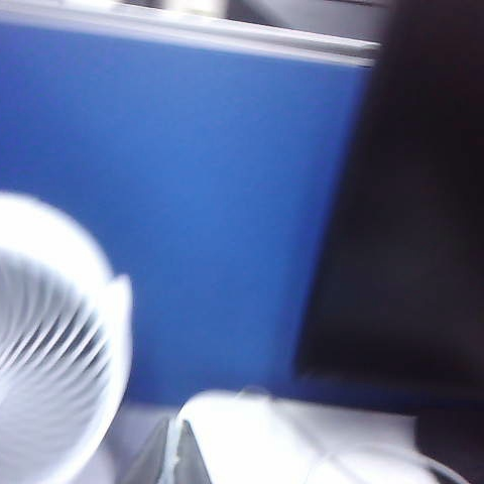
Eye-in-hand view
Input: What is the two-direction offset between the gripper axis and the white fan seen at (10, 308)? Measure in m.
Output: left: 0.121m, down: 0.093m
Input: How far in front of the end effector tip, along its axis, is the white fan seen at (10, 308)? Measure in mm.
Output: 163mm
